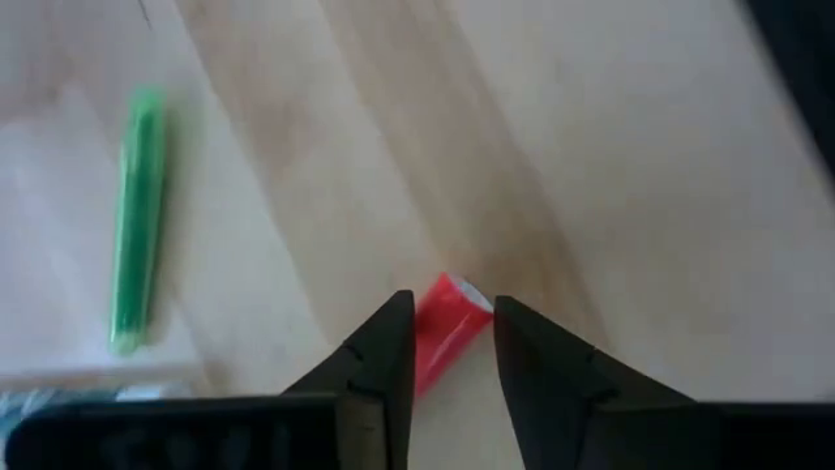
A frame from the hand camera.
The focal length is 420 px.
Input: How far must I push the gripper forward so the fingertips line up with the pink-red marker near [441, 332]?
Output: 0.007 m or so.
Input: You're looking through the wrist camera. How would you move to aim straight at the pink-red marker near [441, 332]?
Output: 0.004 m to the left and 0.010 m down, then it's aligned.
